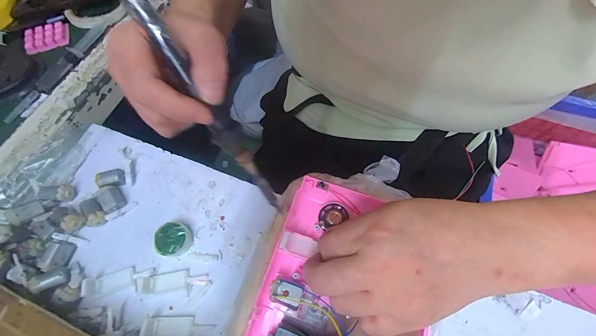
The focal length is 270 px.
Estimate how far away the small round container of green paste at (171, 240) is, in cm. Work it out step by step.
Endpoints: (154, 238), (193, 238)
Physical span ~ 4.0 cm
Apparent span = 193 - 154 = 39 px
Distance = focal length * physical span / apparent span = 270 * 4.0 / 39 = 27.7 cm
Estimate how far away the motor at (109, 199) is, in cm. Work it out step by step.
Endpoints: (103, 187), (115, 210)
Physical span ~ 2.9 cm
Apparent span = sqrt((115 - 103)**2 + (210 - 187)**2) = 26 px
Distance = focal length * physical span / apparent span = 270 * 2.9 / 26 = 30.1 cm
